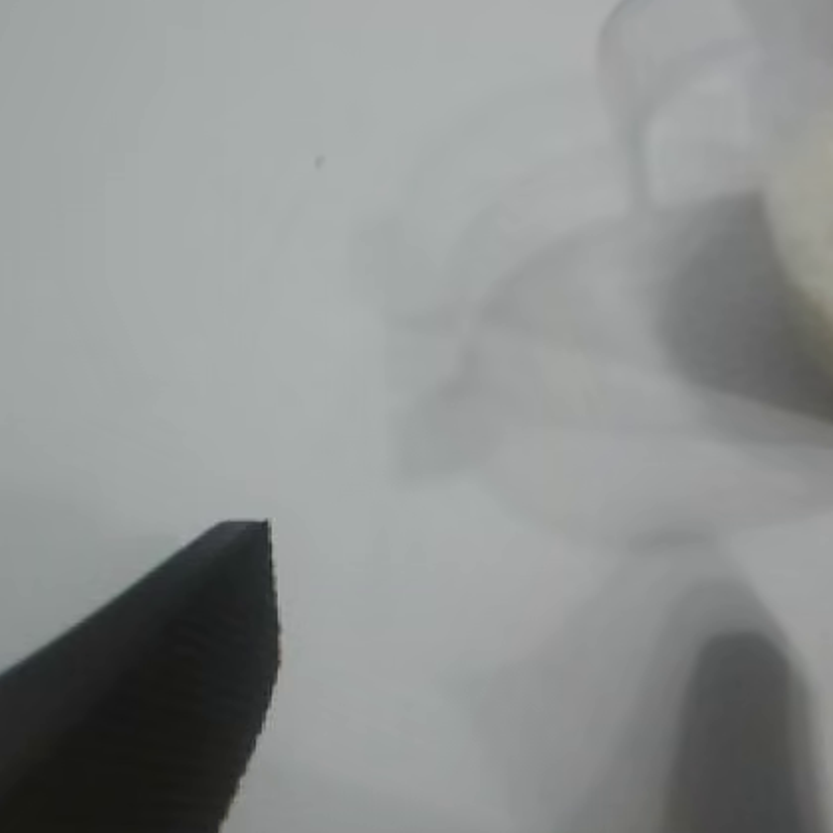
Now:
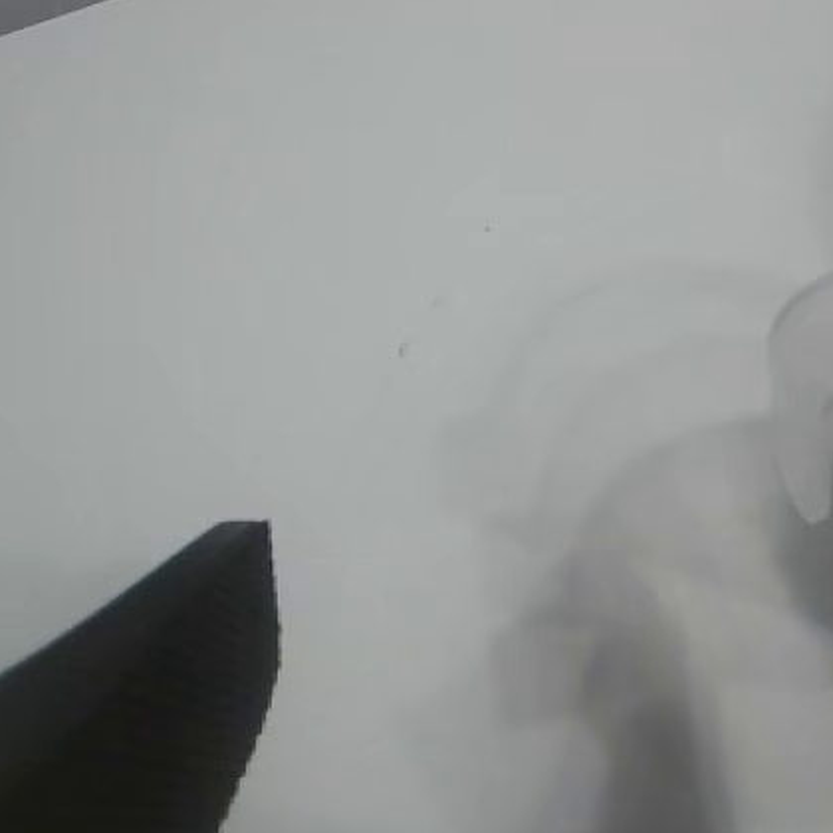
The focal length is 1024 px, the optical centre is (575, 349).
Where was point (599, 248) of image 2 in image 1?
[514, 66]
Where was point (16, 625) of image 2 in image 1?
out of view
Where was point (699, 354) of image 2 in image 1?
[602, 156]
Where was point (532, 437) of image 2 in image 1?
[442, 238]
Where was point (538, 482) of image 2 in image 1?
[446, 277]
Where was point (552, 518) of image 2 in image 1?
[457, 307]
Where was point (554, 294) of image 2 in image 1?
[468, 110]
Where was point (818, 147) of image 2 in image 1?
out of view
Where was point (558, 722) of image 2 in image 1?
[455, 477]
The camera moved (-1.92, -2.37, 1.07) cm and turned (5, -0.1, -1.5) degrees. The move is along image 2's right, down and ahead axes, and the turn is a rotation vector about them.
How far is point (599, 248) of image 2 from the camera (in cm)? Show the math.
Same point in image 1: (514, 66)
Lens distortion: small
Without the rotation = (514, 66) rotated by (-5, 0.1, 1.5) degrees = (523, 159)
Shift in y = 159 - 248 = -89 px
Pixels from centre = 159 - 349 = -190 px
Depth = (focal length * move down - pixels from centre * move ahead) / shift = (1024 * (-2.37) - (-190) * 1.07) / (-89) = (-2426.88 - (-203.3)) / (-89) = -2223.58 / (-89) = 25.0 cm
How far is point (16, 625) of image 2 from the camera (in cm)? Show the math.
Same point in image 1: out of view, so can't triangulate
Depth ≈ 20.7 cm
